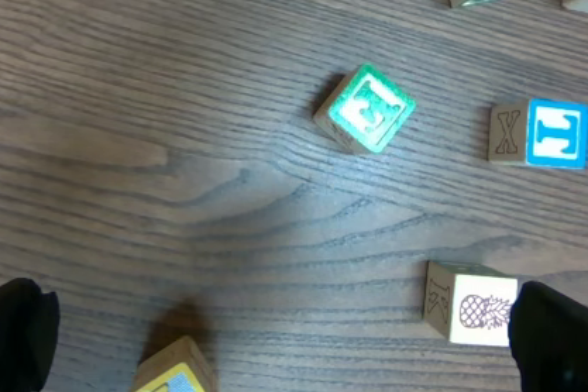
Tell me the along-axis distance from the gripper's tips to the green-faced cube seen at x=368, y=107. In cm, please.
11.8 cm
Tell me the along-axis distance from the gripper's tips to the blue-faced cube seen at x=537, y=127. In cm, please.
12.1 cm
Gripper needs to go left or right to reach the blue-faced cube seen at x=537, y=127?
right
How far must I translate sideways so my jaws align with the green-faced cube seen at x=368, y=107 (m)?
0.045 m right
